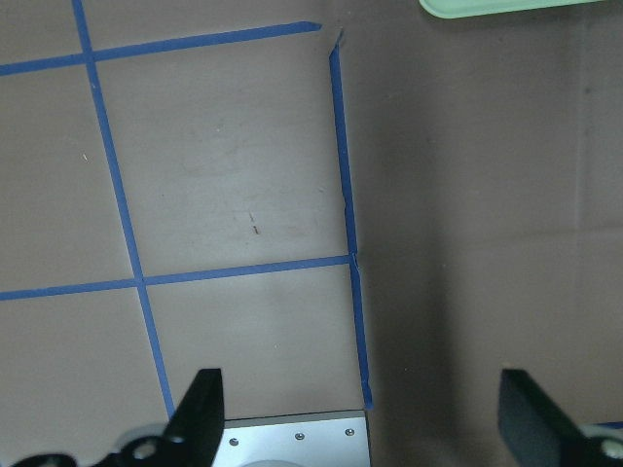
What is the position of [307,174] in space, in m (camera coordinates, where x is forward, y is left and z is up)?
(0.474, 0.013, 0.061)

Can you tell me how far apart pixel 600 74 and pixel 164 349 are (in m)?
0.551

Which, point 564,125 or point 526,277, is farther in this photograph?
point 526,277

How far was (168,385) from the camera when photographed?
1.803ft

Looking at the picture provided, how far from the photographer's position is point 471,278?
0.503 metres

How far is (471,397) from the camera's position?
1.787 feet

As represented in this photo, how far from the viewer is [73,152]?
47.2 centimetres

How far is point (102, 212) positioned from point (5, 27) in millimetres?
198

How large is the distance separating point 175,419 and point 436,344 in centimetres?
45.7

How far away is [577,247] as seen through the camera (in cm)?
49.1

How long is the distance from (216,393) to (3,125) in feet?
1.549

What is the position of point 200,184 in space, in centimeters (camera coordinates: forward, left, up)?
(47.9, 12.6, 5.1)

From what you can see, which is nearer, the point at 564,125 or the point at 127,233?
the point at 564,125

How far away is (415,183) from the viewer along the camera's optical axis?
475mm

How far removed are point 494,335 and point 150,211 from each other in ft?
1.338

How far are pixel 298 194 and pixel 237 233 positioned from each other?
8.0cm

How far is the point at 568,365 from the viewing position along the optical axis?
530mm

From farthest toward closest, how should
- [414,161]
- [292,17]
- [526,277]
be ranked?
[526,277] > [414,161] > [292,17]

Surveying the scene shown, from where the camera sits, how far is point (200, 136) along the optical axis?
1.524 feet

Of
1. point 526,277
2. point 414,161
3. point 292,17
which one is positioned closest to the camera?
point 292,17

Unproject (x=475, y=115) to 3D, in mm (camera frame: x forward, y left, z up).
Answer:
(455, -156, 118)

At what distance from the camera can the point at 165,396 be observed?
0.555m
